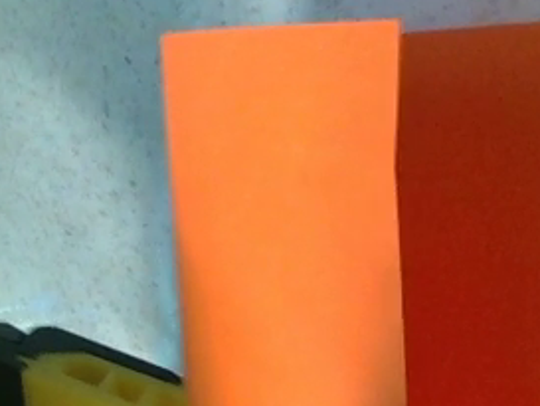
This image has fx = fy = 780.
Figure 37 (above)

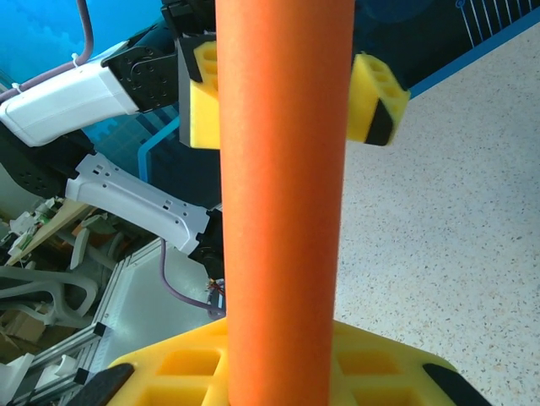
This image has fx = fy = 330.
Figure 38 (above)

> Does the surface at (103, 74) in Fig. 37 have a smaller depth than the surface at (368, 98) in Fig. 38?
no
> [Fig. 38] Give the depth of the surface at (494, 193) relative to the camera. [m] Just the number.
0.429
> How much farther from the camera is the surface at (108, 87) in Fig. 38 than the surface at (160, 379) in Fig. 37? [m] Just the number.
0.113
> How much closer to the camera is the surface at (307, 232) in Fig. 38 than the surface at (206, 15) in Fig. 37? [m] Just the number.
0.153
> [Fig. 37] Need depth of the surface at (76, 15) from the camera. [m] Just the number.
0.290
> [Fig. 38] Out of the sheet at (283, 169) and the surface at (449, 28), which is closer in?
sheet at (283, 169)
